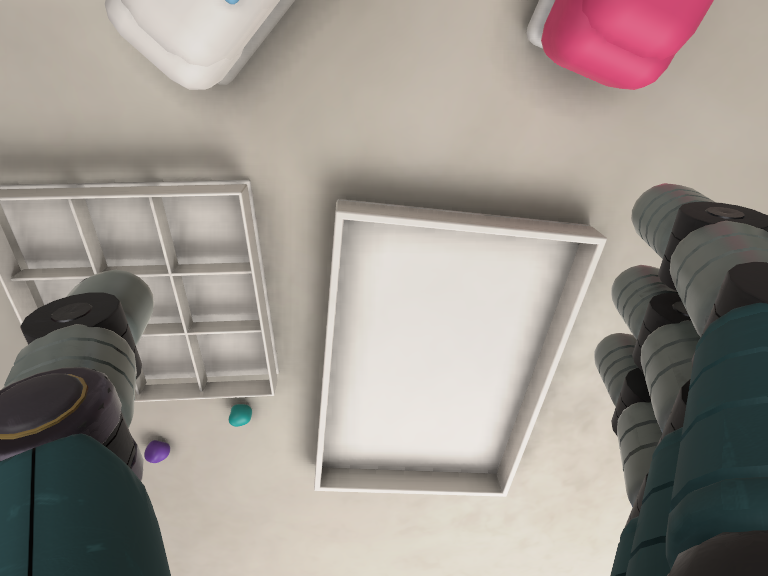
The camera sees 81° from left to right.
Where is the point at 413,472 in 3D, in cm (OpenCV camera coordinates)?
(4.0, 25.3, 61.3)

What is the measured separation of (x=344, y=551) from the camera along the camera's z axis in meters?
0.708

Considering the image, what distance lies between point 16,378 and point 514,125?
0.398m

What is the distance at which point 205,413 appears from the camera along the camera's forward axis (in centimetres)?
55.3

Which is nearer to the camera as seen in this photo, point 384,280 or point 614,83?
point 614,83

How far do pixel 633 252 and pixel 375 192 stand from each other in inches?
11.22

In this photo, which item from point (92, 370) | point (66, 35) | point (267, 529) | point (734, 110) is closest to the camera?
point (92, 370)

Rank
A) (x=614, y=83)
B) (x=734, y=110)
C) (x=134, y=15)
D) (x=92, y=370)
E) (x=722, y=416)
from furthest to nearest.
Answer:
(x=734, y=110), (x=614, y=83), (x=134, y=15), (x=92, y=370), (x=722, y=416)

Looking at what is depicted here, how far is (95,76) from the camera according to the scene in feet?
1.213

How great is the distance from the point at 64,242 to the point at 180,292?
11.8 cm

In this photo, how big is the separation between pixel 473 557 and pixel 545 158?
0.648 metres

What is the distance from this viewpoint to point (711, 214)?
0.476ft

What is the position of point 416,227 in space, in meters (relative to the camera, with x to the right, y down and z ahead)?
(0.032, -0.060, 0.444)

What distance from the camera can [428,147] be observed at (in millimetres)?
413

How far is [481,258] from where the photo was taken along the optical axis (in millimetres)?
465

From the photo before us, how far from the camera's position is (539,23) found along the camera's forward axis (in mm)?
353

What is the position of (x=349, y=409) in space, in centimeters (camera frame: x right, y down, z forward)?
(-4.3, 15.1, 55.6)

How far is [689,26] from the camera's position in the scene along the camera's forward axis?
0.960 ft

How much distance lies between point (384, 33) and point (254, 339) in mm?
331

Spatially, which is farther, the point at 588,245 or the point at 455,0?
the point at 588,245

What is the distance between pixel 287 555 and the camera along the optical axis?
0.705 meters

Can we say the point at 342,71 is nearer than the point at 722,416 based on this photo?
No

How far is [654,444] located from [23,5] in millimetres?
497
